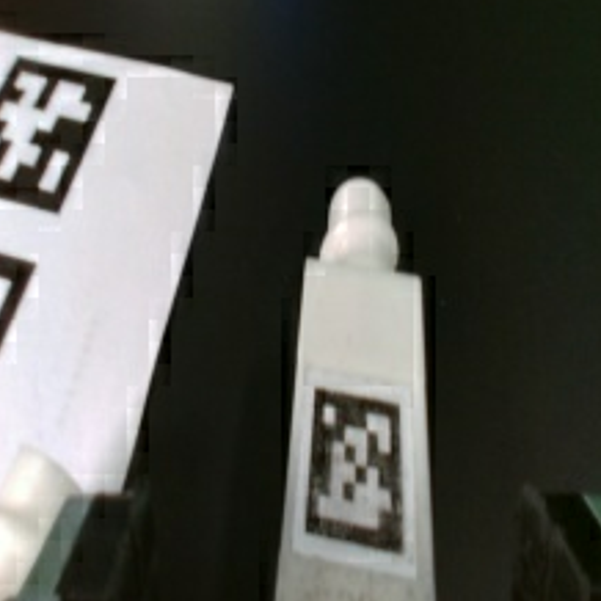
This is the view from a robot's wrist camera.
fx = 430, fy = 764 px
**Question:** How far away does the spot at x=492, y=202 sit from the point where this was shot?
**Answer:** 169 mm

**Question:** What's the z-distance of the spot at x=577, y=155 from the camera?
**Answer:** 180 mm

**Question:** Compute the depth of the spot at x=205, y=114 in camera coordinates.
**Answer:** 186 mm

